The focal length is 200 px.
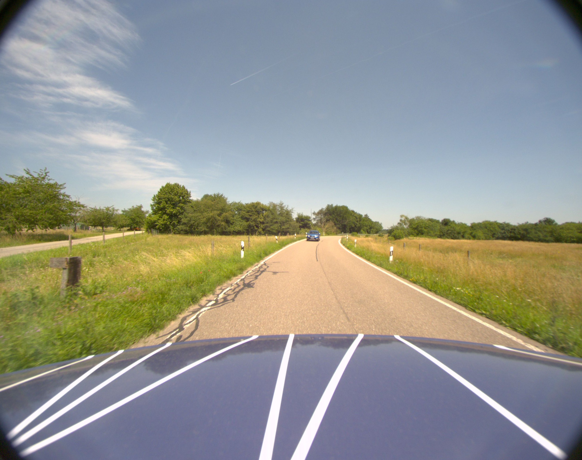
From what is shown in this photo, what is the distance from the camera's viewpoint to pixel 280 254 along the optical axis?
14077 millimetres

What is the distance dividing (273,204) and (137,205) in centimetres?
5740

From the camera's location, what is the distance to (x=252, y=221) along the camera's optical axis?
5334 cm

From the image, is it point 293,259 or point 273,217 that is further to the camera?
point 273,217

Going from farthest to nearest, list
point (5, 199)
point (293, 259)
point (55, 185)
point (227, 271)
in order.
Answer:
1. point (55, 185)
2. point (5, 199)
3. point (293, 259)
4. point (227, 271)

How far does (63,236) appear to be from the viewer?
25.6 m

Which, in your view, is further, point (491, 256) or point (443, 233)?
point (443, 233)

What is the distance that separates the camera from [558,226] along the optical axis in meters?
73.7

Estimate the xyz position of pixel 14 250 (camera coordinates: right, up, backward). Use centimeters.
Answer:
(-2027, -134, -1494)

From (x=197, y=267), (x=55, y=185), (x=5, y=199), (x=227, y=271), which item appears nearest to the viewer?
(x=227, y=271)

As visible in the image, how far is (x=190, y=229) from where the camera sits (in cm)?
4874

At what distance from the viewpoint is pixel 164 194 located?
46661 millimetres

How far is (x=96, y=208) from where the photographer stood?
43730 mm

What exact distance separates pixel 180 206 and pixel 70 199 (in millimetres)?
22936

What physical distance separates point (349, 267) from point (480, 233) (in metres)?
98.7

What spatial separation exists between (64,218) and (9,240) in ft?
20.1

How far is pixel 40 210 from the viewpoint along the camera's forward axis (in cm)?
2149

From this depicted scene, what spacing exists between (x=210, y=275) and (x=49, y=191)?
3028 cm

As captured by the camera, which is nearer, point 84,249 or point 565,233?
point 84,249

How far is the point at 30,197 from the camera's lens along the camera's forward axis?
2071cm

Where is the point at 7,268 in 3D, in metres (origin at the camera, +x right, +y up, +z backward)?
(-12.52, -1.58, -8.99)

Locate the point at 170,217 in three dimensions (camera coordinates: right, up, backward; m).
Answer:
(-28.10, 3.49, -47.22)

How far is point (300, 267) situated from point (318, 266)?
2.62ft
